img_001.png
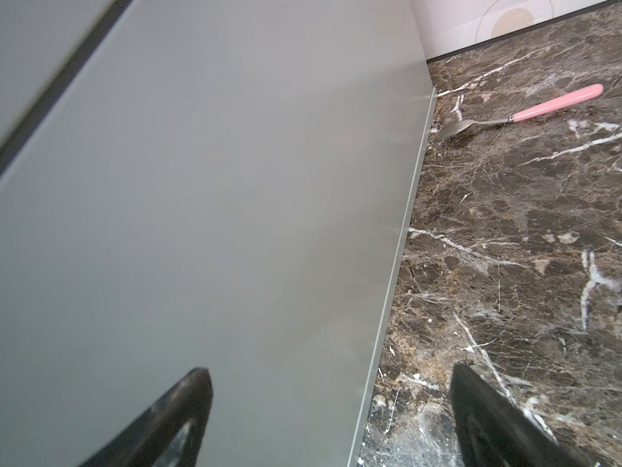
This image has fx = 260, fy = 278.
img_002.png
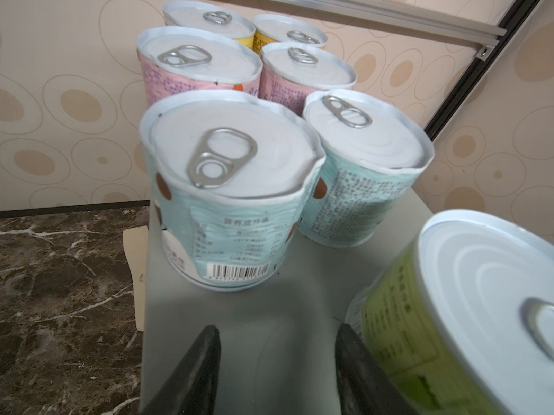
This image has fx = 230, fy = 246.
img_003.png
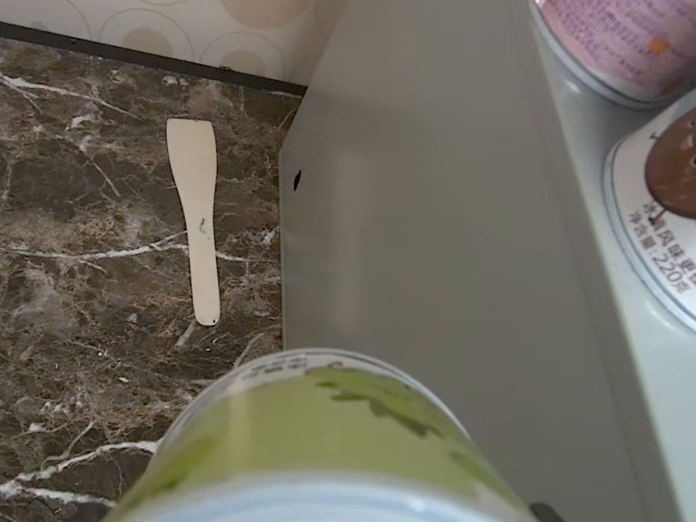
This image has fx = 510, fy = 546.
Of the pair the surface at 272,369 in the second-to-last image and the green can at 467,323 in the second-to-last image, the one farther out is the surface at 272,369 in the second-to-last image.
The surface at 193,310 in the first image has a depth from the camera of 140 millimeters.
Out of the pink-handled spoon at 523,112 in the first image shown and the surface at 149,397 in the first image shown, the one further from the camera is the pink-handled spoon at 523,112 in the first image shown.
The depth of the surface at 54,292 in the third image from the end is 101 millimeters.
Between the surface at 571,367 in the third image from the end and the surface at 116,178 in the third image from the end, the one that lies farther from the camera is the surface at 571,367 in the third image from the end.
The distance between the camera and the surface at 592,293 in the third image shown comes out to 163 millimeters.
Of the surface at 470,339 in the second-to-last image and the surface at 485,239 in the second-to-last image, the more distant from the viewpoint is the surface at 485,239 in the second-to-last image.
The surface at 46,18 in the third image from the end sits 95 millimeters from the camera.
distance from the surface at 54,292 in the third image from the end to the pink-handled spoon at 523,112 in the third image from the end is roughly 452 millimeters
